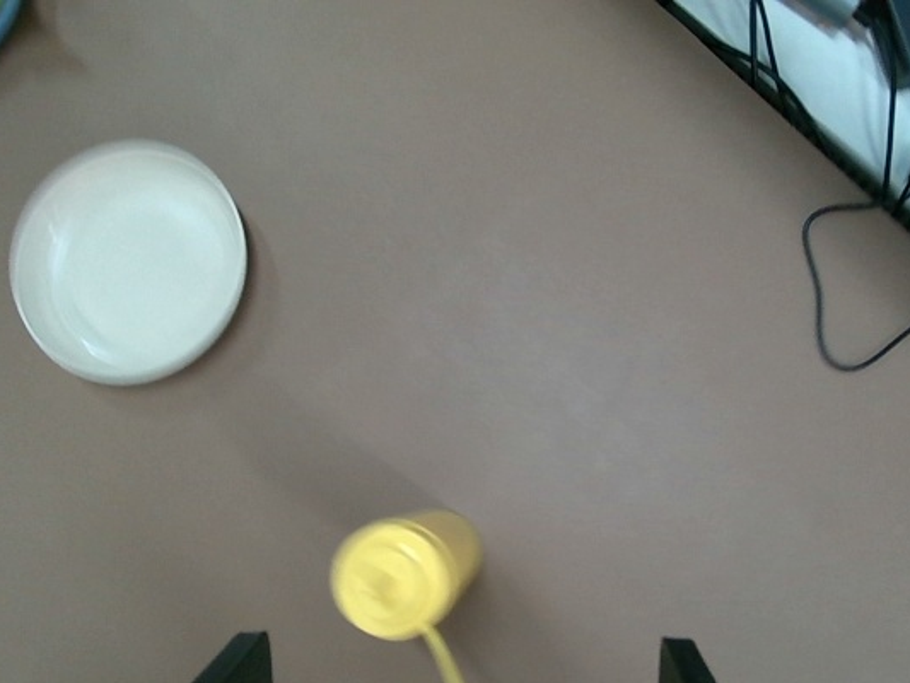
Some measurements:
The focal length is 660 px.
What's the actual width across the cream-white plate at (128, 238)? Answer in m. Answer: 0.199
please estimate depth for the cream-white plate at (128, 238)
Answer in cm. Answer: 56.2
